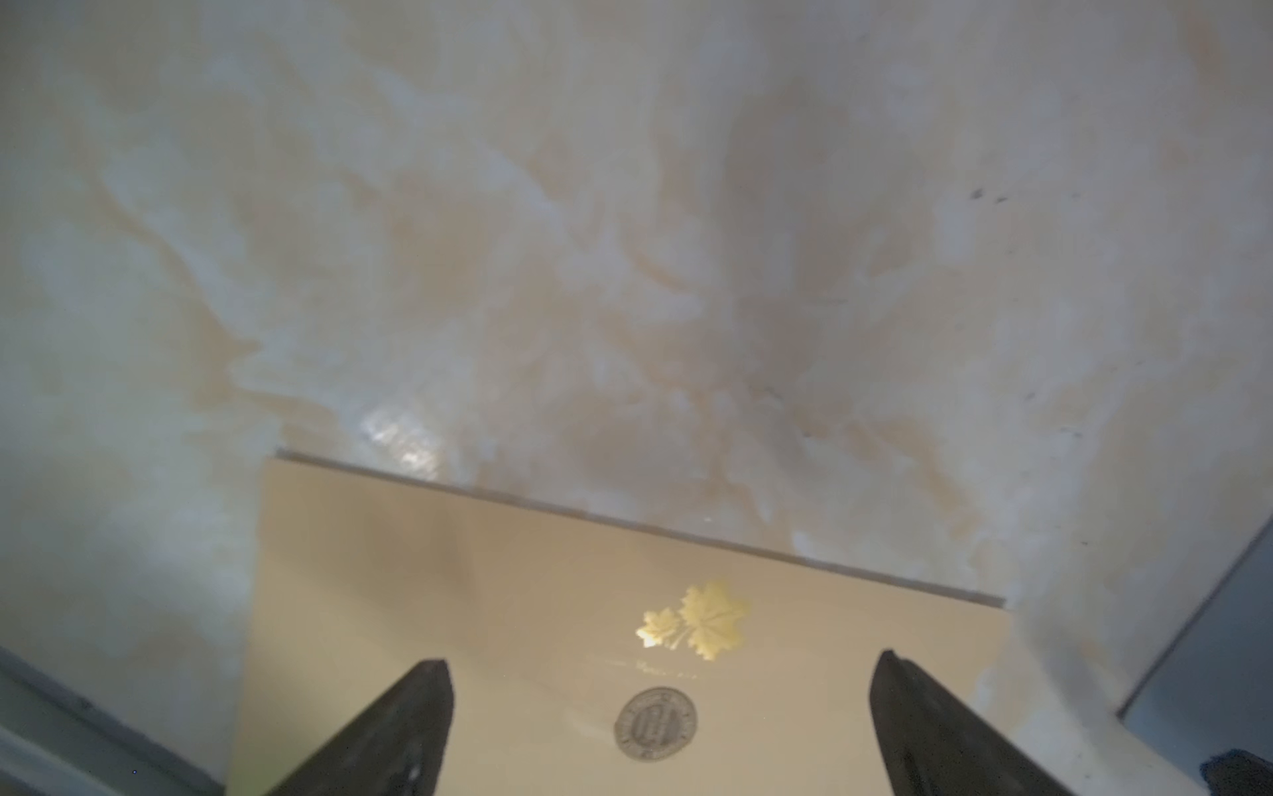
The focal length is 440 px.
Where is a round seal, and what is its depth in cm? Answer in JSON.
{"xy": [655, 724], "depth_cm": 13.6}
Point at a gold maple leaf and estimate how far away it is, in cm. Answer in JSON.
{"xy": [695, 617], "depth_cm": 13.1}
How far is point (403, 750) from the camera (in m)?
0.07
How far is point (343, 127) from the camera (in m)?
0.10
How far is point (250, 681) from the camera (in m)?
0.11
